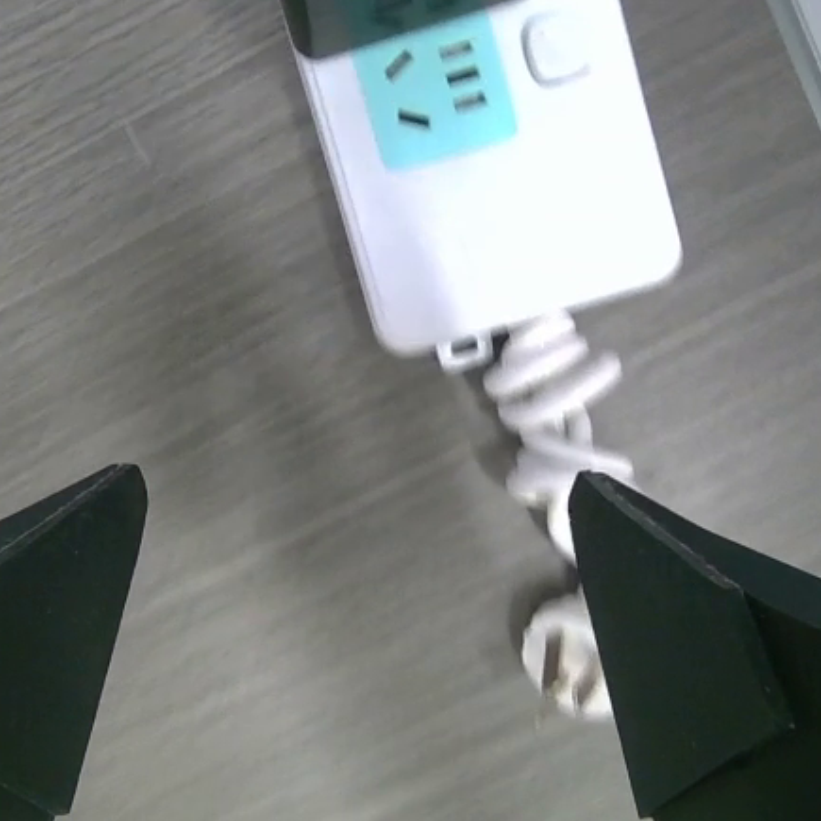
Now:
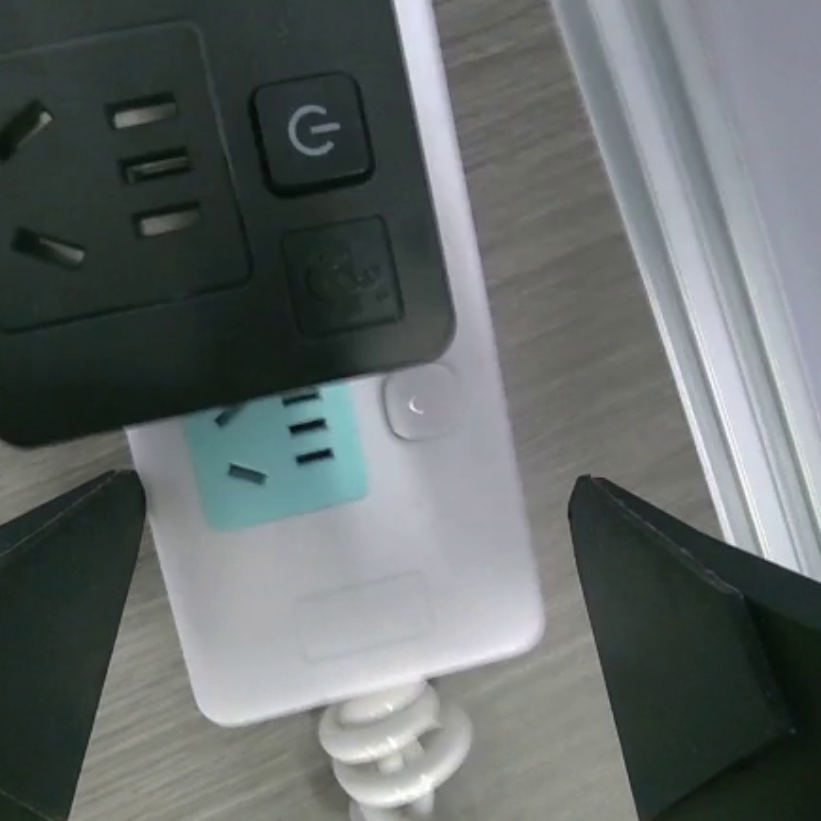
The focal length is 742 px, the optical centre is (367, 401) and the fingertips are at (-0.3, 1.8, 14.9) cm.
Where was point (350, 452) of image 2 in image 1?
[499, 96]
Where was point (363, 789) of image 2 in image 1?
[523, 415]
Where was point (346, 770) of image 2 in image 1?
[508, 403]
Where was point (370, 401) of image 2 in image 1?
[514, 46]
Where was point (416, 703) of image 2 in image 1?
[563, 338]
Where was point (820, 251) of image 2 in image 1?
out of view
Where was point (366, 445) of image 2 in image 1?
[513, 89]
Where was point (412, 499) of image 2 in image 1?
[553, 142]
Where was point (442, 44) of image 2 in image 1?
out of view
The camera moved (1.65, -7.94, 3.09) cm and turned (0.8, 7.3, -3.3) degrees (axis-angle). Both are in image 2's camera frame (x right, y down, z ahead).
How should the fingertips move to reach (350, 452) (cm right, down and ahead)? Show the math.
Same point in image 1: (499, 96)
Lens distortion: small
With the camera's turn undone = (499, 96) rotated by (-0.8, -7.3, 3.3) degrees = (419, 118)
Parallax in y = 118 - 452 = -334 px
Pixels from centre = 118 - 401 = -283 px
Depth = (focal length * move down - pixels from centre * move ahead) / parallax = (742 * (-7.94) - (-283) * 3.09) / (-334) = (-5891.48 - (-874.47)) / (-334) = -5017.01 / (-334) = 15.0 cm
Right of the camera = (x - centre x) * depth / focal length = (350 - 367) * 15.0 / 742 = -0.3 cm
Down from the camera = (y - centre y) * depth / focal length = (452 - 401) * 15.0 / 742 = 1.0 cm
From the fingertips = (right, down, depth) - fingertips = (-0.3, 1.0, 15.0) - (-0.3, 1.8, 14.9) = (0.0, -0.8, 0.1) cm
Between the fingers? maybe
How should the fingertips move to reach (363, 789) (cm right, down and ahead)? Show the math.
Same point in image 1: (523, 415)
Lens distortion: small
With the camera's turn undone = (523, 415) rotated by (-0.8, -7.3, 3.3) degrees = (425, 431)
Parallax in y = 431 - 789 = -358 px
Pixels from centre = 431 - 401 = 30 px
Depth = (focal length * move down - pixels from centre * move ahead) / parallax = (742 * (-7.94) - 30 * 3.09) / (-358) = (-5891.48 - 92.7) / (-358) = -5984.18 / (-358) = 16.7 cm
Right of the camera = (x - centre x) * depth / focal length = (363 - 367) * 16.7 / 742 = -0.1 cm
Down from the camera = (y - centre y) * depth / focal length = (789 - 401) * 16.7 / 742 = 8.7 cm
From the fingertips = (right, down, depth) - fingertips = (-0.1, 8.7, 16.7) - (-0.3, 1.8, 14.9) = (0.2, 6.9, 1.8) cm
Between the fingers? no
